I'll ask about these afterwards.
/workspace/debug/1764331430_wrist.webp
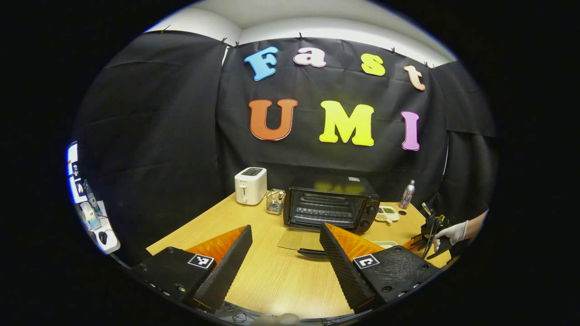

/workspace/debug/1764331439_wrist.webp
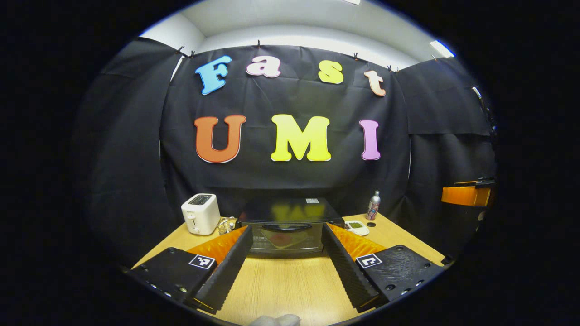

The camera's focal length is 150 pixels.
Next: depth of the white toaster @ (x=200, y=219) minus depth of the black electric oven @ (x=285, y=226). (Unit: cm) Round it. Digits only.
10

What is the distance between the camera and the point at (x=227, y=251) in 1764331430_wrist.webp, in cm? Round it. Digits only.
9

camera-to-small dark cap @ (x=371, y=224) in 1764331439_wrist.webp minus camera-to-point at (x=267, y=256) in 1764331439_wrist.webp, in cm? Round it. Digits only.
18

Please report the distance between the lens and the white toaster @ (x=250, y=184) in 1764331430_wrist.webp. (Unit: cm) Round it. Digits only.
63

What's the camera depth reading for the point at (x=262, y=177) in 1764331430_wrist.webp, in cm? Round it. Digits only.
73

